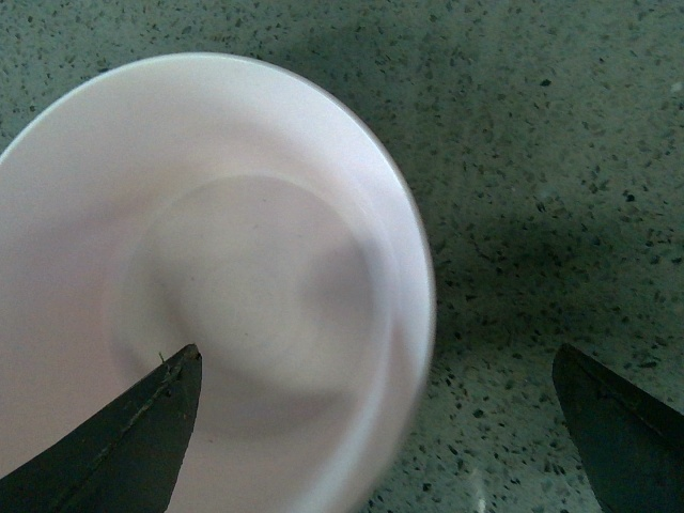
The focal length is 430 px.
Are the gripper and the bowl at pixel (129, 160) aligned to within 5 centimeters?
no
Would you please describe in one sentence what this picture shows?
The picture shows a pale, round, bowl-like vessel with nothing in it, resting on a speckled surface between two dark gripper fingers.
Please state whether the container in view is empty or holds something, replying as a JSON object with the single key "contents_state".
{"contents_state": "empty"}
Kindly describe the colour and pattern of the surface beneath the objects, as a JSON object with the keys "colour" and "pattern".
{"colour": "greenish grey", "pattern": "speckled"}
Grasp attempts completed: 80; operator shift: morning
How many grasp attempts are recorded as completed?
80 grasp attempts
